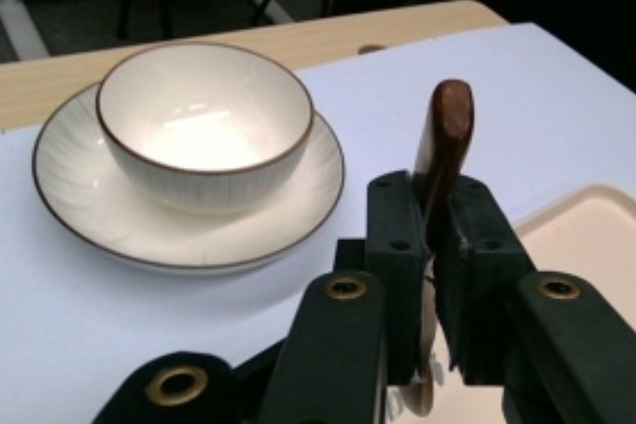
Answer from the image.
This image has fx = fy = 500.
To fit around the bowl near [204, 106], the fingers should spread 11.0 cm.
